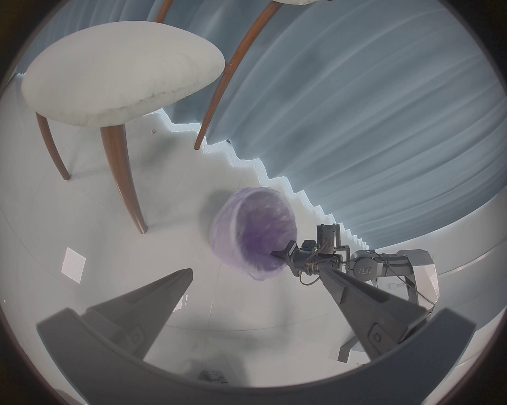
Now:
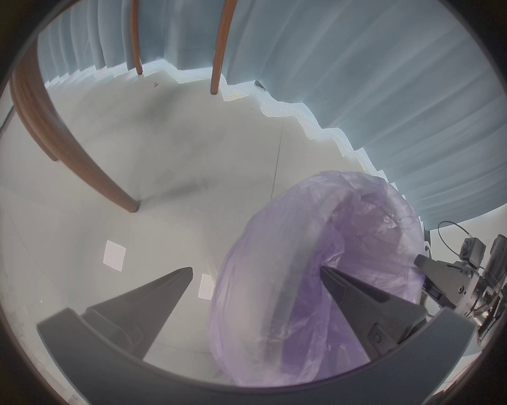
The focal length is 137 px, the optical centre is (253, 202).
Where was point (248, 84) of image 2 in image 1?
[221, 142]
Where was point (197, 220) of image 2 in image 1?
[184, 240]
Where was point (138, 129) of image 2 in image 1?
[143, 172]
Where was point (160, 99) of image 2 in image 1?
[157, 148]
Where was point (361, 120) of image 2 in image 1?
[300, 172]
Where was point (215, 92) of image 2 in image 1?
[198, 148]
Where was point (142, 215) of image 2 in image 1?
[149, 236]
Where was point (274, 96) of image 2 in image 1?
[238, 155]
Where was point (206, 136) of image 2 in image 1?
[190, 185]
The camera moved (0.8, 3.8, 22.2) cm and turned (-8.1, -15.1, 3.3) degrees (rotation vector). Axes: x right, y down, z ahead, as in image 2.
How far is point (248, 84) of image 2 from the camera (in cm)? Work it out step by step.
Same point in image 1: (221, 142)
Lens distortion: too large to triangulate
Depth ~ 43.8 cm
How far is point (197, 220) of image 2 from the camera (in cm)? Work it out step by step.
Same point in image 1: (184, 240)
Lens distortion: too large to triangulate
Depth ~ 27.3 cm
